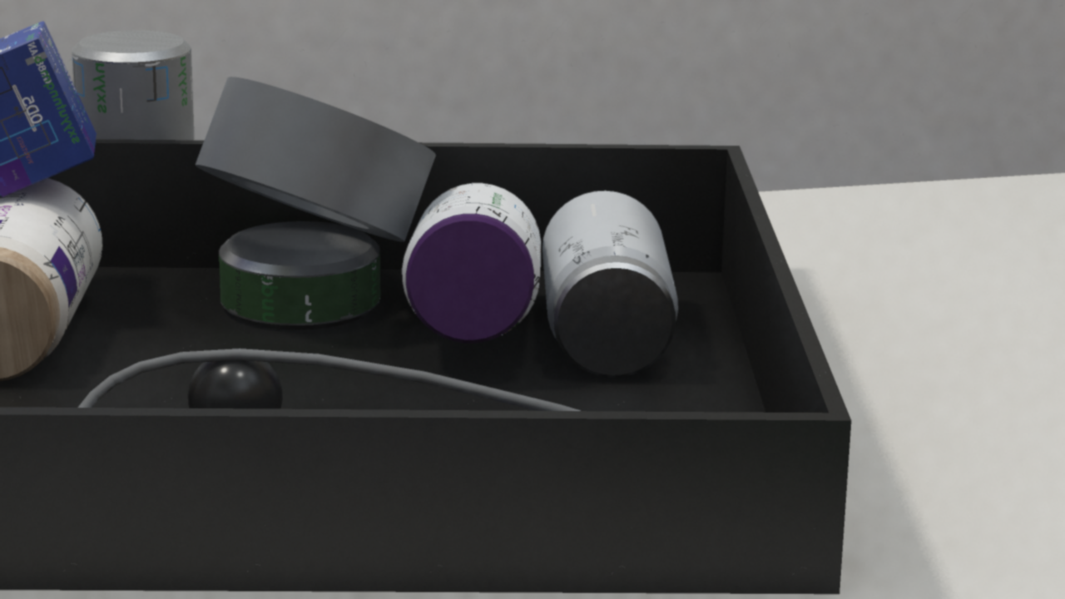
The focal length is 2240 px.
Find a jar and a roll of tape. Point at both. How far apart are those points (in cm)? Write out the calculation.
Jar: at (473, 264), depth ≈ 107.2 cm
Roll of tape: at (315, 158), depth ≈ 110.8 cm
Gap in the image plane ≈ 9.5 cm
Depth gap = 110.8 − 107.2 = 3.6 cm
Total distance = √(gap in the image plane² + depth gap²) = √(9.5² + 3.6²) = 10.2 cm
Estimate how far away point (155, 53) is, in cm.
123.3
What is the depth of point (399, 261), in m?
1.256
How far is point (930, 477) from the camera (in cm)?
100.5
